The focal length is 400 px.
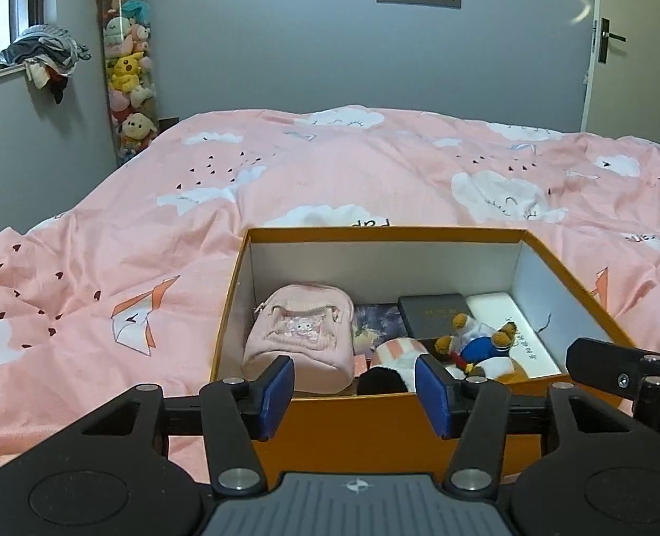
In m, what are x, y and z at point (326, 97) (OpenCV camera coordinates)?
(-0.030, -0.868, 1.883)

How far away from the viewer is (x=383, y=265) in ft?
1.325

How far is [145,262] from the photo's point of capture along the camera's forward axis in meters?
0.490

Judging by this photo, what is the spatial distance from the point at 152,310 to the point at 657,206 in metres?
0.953

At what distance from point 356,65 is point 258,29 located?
1.746ft

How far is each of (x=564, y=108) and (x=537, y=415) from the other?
7.386 ft

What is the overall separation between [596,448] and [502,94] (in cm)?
212.9

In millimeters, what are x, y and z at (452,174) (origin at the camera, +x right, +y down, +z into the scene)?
(202, -157, 627)

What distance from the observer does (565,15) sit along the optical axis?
4.869 feet

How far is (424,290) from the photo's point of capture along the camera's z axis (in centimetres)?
42.2

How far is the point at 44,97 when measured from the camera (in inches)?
49.94

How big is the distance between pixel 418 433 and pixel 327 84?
6.340 ft

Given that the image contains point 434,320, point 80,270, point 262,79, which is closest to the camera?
point 434,320

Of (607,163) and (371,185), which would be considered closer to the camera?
(371,185)

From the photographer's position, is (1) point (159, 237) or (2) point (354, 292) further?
(1) point (159, 237)

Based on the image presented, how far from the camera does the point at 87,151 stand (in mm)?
1658

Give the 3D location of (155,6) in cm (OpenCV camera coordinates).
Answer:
(-95.5, -138.1, 161.6)

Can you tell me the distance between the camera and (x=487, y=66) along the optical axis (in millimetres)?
1714

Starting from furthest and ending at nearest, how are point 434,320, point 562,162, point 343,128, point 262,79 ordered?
point 262,79
point 343,128
point 562,162
point 434,320

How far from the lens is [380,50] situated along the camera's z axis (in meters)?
1.743

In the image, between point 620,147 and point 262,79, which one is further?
point 262,79

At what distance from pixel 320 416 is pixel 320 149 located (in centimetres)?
51.6

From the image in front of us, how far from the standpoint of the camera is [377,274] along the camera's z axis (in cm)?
40.8
